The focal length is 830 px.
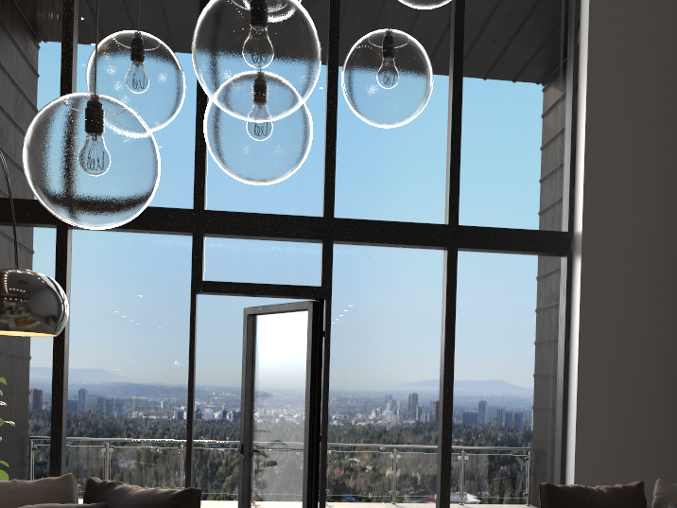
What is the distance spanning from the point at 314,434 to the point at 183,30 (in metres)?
2.83

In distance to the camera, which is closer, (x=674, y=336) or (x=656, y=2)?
(x=674, y=336)

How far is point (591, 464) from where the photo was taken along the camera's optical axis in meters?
5.42

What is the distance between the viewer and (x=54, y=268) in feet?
18.3

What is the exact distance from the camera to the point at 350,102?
2230mm

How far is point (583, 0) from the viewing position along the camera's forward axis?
6.05 meters

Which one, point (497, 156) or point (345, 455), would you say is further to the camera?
point (497, 156)

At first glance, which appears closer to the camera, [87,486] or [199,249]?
[87,486]

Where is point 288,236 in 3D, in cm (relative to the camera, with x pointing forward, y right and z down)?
(565, -33, -10)

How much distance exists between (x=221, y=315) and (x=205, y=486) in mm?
13237

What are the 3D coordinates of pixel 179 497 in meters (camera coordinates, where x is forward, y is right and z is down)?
(3.58, -0.71, 1.07)

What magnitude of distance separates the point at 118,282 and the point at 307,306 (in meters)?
1.26

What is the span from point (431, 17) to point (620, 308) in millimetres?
2405

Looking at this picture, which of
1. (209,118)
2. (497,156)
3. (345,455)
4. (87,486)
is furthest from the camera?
(497,156)

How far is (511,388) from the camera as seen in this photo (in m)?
5.72

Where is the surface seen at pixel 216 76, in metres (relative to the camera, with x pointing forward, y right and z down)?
(1.56, -0.21, -0.31)

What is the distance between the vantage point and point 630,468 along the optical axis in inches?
214

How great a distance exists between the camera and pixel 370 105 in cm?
218

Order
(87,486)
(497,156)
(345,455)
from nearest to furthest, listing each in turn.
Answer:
(87,486), (345,455), (497,156)

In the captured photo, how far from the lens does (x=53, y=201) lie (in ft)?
4.96

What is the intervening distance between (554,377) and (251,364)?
2237mm

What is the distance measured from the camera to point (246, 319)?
20.5 feet

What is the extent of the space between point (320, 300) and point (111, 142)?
13.9 ft
